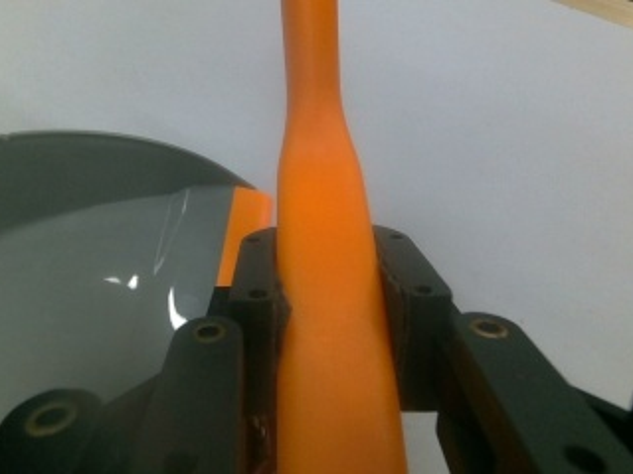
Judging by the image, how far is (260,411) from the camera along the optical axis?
0.07m

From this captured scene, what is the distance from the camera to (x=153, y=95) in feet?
0.72

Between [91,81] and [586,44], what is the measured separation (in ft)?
0.99

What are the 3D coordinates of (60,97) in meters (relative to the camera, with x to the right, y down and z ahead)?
(-0.134, -0.073, 0.213)

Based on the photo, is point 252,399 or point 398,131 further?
point 398,131

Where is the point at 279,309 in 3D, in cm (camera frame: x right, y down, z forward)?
(-0.7, 1.4, 8.1)

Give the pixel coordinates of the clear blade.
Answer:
(159, 245)

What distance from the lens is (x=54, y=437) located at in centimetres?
4.9

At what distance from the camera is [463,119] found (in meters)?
0.23

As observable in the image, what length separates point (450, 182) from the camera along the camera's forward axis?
20.3 cm

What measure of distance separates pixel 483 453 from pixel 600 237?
16.5 centimetres

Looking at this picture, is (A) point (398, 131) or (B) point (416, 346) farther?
(A) point (398, 131)

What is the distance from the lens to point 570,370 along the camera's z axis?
15.6 centimetres

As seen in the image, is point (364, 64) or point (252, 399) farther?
point (364, 64)

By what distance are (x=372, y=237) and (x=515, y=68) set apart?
0.22m

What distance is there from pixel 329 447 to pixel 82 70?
0.801ft

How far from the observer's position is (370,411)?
0.231 ft

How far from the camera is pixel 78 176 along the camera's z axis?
0.17 metres
